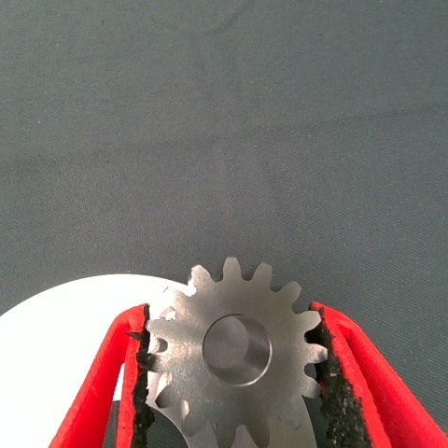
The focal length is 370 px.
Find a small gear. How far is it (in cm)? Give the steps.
Position in the image: (231, 352)
Edges: (150, 352), (326, 352)
Size in pixels = 326 - 150 = 176 px
Actual size ≈ 3.9 cm
Depth = focal length · actual size / size in pixels = 370 · 3.9 / 176 = 8.2 cm
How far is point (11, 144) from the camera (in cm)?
15.0
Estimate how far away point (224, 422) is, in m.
0.07
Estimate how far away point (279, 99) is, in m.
0.17
